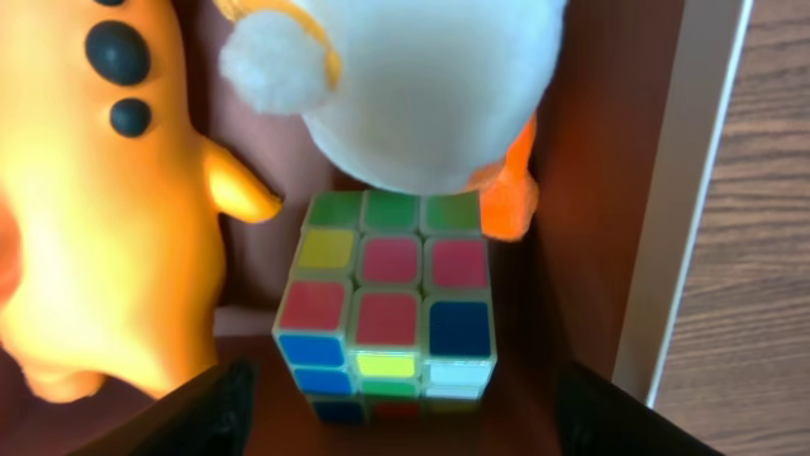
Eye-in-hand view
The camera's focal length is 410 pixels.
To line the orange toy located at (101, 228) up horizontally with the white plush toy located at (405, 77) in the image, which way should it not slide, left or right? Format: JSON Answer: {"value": "left"}
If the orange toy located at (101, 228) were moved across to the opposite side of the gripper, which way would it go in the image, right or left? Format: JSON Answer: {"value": "right"}
